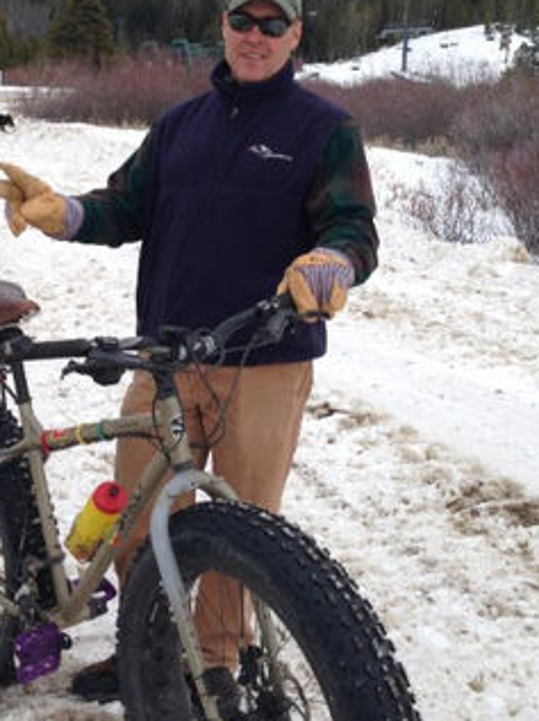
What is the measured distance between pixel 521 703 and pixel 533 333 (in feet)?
14.7

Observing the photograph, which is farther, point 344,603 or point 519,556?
point 519,556

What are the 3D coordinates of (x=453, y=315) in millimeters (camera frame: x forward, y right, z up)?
(7617, 1491, 379)

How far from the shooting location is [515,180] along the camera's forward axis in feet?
35.2

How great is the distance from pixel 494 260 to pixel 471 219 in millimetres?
2466

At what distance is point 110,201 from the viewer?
2.78m

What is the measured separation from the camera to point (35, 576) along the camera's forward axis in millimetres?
2627

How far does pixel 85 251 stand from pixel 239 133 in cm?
698

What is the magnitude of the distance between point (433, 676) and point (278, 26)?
212 centimetres

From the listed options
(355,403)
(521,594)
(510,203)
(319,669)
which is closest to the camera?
(319,669)

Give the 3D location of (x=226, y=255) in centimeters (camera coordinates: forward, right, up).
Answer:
(258, -12, 30)

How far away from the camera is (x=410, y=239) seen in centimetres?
1019

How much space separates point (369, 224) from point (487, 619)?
176cm

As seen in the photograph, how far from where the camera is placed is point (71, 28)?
47136mm

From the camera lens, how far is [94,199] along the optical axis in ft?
9.00

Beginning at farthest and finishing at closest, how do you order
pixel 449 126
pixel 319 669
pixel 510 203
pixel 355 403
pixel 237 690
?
pixel 449 126, pixel 510 203, pixel 355 403, pixel 237 690, pixel 319 669

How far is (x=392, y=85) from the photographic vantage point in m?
24.2

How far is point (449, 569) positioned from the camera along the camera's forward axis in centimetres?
381

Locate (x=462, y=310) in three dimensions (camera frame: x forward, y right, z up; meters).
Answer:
(7.73, 1.59, 0.42)

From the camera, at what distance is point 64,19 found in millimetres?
47629

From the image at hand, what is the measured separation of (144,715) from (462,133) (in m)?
16.2

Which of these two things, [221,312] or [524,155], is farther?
[524,155]

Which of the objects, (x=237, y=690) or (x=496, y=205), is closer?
(x=237, y=690)
